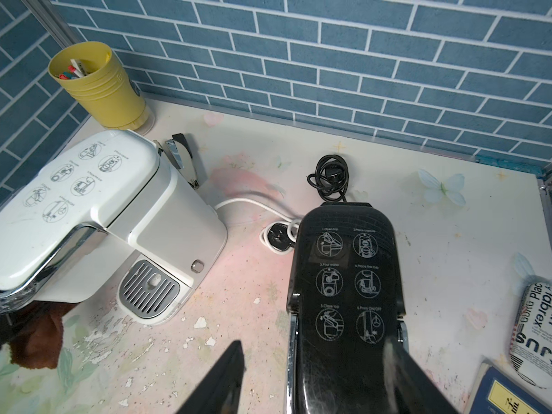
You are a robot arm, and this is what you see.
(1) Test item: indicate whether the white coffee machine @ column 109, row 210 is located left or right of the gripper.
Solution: Left!
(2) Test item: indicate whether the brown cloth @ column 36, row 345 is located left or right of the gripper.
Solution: Left!
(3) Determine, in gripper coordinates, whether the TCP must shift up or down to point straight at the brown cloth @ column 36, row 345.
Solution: Go down.
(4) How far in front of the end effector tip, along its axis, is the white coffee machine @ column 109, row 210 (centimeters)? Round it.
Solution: Something like 15 centimeters.
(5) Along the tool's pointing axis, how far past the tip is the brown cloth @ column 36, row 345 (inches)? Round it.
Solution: The brown cloth @ column 36, row 345 is 4 inches ahead.
